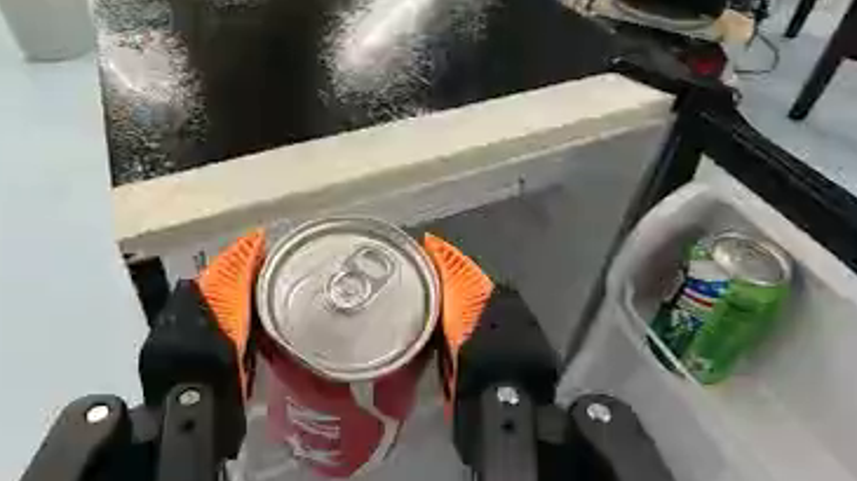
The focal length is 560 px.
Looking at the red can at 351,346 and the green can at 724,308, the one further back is the green can.
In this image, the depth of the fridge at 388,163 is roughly 38.8 cm.
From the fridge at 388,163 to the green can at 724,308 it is 25.4 cm.
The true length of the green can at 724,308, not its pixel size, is 12.2 cm.
